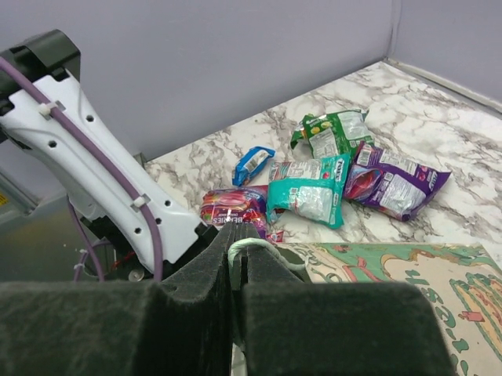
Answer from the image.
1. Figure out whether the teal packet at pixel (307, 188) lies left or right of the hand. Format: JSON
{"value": "right"}
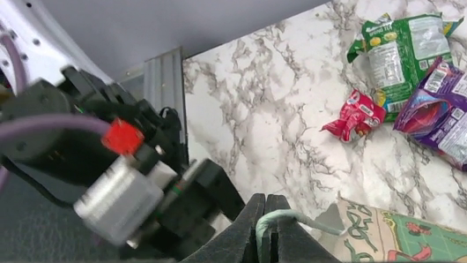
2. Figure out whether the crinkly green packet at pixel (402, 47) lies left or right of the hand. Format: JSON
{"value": "right"}
